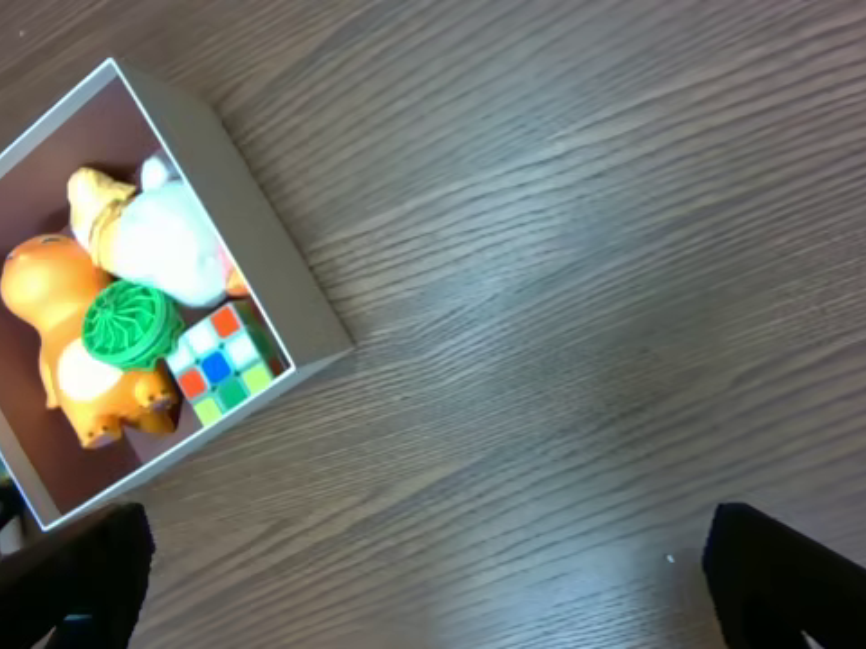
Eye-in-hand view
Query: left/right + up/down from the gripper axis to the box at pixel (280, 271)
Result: Left: 8.2 cm / down: 4.4 cm.
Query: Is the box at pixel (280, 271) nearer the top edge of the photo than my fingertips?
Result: Yes.
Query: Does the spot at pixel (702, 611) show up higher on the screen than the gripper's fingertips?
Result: No.
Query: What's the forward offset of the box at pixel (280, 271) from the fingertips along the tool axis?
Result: About 25.1 cm.
